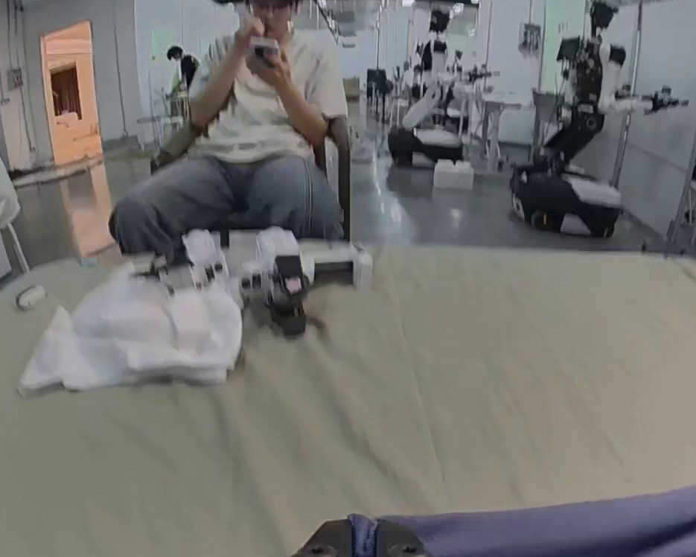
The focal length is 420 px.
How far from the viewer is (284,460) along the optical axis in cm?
39.7

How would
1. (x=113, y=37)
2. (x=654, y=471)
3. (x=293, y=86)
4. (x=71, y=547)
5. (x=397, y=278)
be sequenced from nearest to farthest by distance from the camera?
(x=71, y=547), (x=654, y=471), (x=397, y=278), (x=293, y=86), (x=113, y=37)

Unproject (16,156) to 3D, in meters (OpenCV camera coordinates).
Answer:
(-5.399, -2.219, 5.420)

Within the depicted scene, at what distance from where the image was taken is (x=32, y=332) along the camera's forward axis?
24.49 inches

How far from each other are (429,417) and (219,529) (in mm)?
256

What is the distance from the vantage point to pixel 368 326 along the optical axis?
62.6cm

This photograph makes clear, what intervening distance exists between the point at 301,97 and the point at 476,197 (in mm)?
2210

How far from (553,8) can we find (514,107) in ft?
4.541

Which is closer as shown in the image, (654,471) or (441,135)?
(654,471)

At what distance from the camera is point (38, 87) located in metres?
5.392

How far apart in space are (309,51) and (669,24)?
8.912 feet

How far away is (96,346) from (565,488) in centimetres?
61.8

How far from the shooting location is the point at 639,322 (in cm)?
64.0

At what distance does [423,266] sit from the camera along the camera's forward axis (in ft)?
2.697

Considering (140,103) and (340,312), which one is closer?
(340,312)

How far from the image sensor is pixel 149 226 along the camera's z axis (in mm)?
932

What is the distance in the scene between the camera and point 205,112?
131.0 centimetres

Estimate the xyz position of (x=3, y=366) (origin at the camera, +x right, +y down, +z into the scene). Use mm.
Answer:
(-566, 120, 531)

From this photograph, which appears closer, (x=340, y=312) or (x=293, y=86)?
(x=340, y=312)

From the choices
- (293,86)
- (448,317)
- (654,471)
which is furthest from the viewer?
(293,86)

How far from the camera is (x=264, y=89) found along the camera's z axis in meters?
1.285

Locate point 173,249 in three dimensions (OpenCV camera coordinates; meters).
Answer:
(-0.285, -0.053, 0.660)

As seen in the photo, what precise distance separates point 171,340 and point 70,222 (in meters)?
3.351
